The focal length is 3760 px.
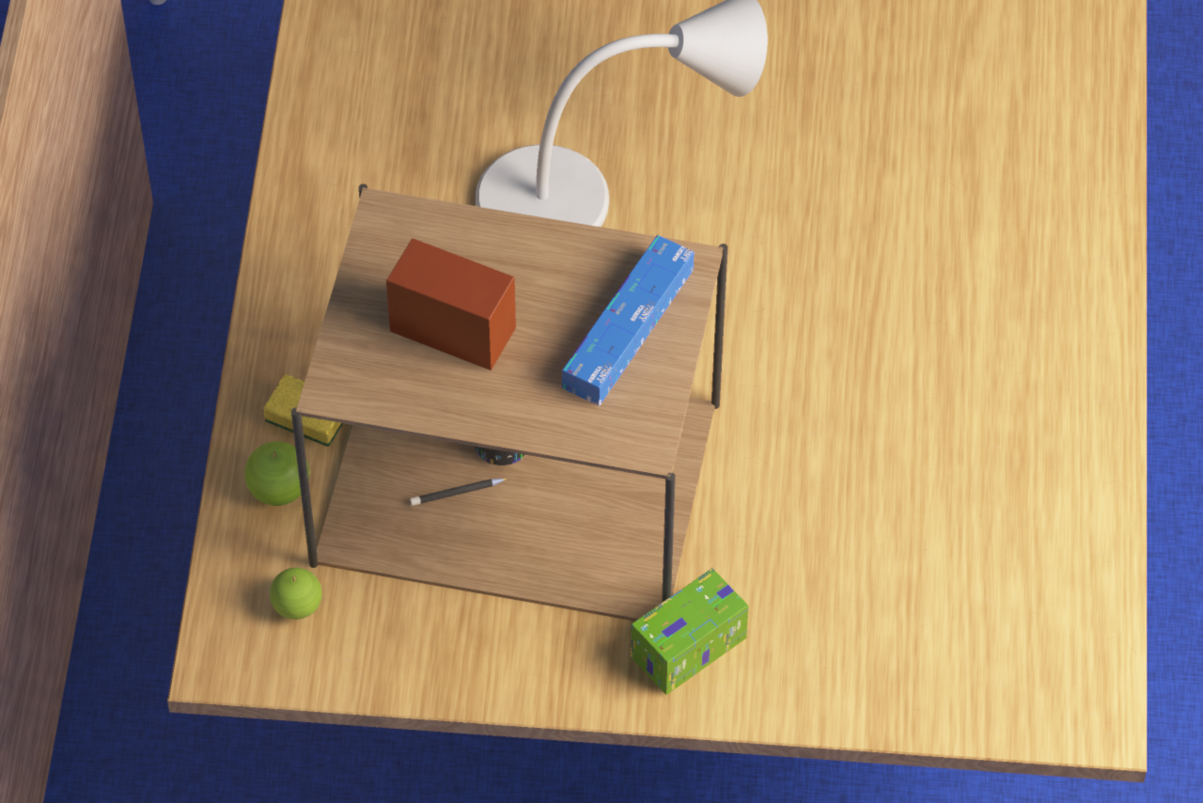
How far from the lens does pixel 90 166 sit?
4.986 meters

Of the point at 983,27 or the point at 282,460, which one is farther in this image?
the point at 983,27

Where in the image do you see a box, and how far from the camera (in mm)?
(628, 320), 4140 mm

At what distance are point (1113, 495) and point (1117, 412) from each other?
11.8 centimetres

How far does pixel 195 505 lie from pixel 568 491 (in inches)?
37.21

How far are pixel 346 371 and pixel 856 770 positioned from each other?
46.00 inches

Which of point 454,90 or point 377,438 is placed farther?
point 454,90

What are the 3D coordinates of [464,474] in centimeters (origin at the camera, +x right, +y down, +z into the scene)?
(-16.2, 8.6, 444.4)

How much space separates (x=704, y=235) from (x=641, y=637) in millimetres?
624

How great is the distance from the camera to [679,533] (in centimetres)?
439.8

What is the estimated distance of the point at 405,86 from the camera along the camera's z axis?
4.779m

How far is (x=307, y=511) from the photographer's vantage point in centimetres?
427.8

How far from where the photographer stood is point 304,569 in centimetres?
432.4

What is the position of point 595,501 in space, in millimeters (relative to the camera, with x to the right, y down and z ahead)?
(-7, 118, 4423)

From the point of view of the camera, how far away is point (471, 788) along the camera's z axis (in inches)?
195.71

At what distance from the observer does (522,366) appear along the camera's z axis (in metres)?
4.150

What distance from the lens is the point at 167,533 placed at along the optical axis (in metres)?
5.190

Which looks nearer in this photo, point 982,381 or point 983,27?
point 982,381
